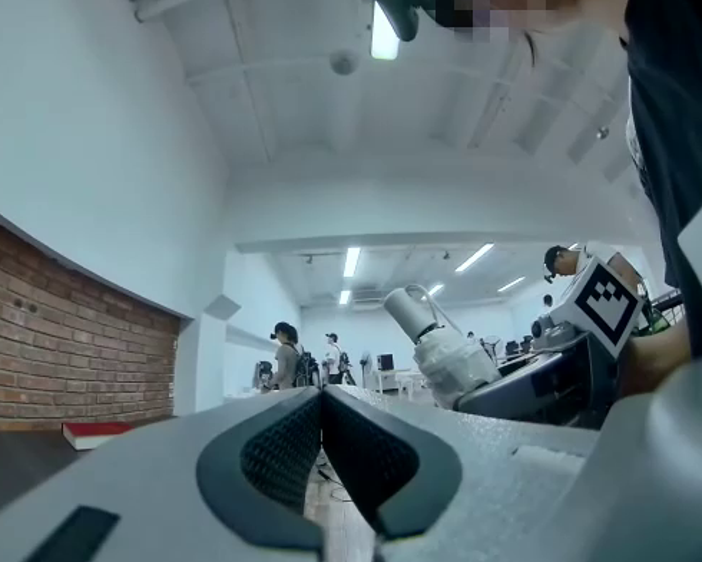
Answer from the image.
**Question:** Which is closer to the camera if you compare the spot at (185, 390) and the spot at (494, 318)? Reply in plain English.
**Answer:** It's the spot at (185, 390).

**Question:** whether the spot at (191, 329) is farther from the viewer than the spot at (148, 228)
**Answer:** Yep

**Question:** At what distance from the camera does the spot at (235, 370) appear? Roughly is fine. Reply in plain English.
**Answer:** 2.4 meters from the camera.

**Question:** What distance is the spot at (166, 230) from the camera at? Roughly is fine. Reply in plain English.
**Answer:** The camera is 1.1 meters from the spot at (166, 230).

